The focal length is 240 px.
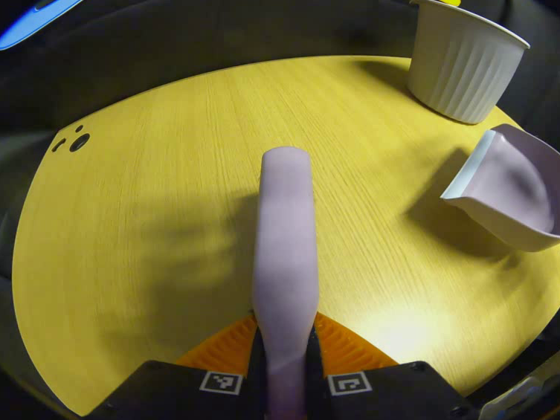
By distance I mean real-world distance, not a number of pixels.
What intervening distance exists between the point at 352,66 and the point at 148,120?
375 millimetres

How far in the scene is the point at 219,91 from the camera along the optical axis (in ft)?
1.081

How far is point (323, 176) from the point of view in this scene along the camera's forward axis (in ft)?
0.767

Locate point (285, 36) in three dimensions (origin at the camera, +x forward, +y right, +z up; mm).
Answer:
(316, 9, 348)

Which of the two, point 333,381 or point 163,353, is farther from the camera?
point 163,353

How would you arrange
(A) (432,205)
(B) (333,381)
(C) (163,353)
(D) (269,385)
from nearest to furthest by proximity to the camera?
(B) (333,381) → (D) (269,385) → (C) (163,353) → (A) (432,205)

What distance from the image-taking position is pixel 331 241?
20.0 cm

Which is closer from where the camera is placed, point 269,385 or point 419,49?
point 269,385

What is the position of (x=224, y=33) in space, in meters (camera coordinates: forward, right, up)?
(0.281, -0.092, 0.329)

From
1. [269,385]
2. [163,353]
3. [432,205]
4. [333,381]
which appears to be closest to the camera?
[333,381]

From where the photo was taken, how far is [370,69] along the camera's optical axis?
353 mm

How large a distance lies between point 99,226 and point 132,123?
0.650 feet

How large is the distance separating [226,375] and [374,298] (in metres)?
0.141

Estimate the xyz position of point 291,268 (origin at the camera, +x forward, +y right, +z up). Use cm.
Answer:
(11.6, 0.6, -3.4)

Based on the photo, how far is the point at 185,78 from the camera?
1.182ft

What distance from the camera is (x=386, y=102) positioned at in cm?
29.4

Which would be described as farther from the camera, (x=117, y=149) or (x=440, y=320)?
(x=117, y=149)

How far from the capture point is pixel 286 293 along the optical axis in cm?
11.2

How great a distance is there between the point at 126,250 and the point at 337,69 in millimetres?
449

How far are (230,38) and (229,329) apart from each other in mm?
444

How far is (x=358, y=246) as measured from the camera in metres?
0.196

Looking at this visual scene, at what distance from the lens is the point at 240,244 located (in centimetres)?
20.1

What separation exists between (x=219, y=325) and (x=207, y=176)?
16.6 cm
